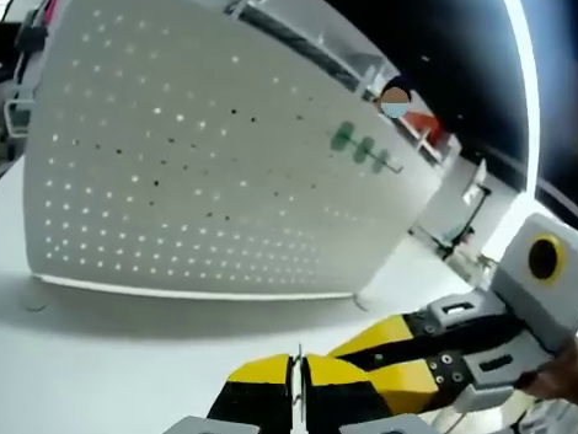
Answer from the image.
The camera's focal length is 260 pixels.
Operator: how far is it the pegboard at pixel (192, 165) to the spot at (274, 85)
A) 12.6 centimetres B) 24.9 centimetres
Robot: A)
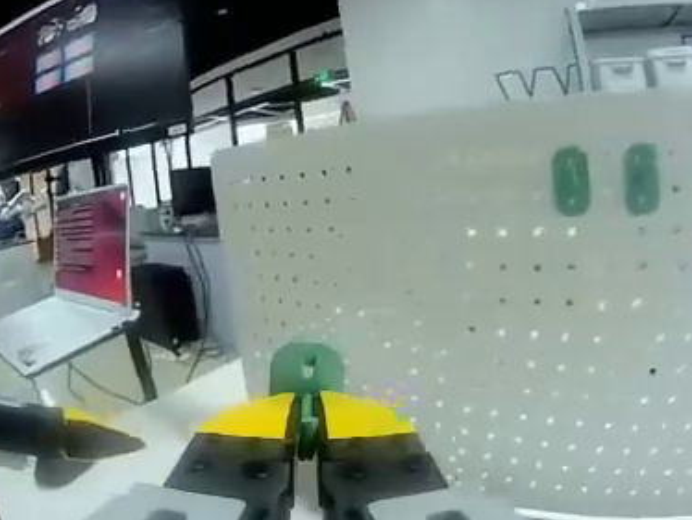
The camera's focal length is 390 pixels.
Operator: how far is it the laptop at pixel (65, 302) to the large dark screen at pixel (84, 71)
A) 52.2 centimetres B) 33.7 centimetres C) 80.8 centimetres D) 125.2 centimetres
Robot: A)
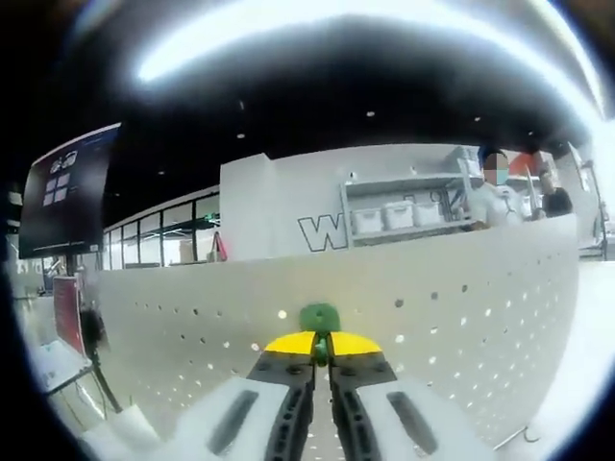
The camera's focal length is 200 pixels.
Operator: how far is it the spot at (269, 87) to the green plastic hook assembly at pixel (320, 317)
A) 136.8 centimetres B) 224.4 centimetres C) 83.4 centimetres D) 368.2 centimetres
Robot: B)
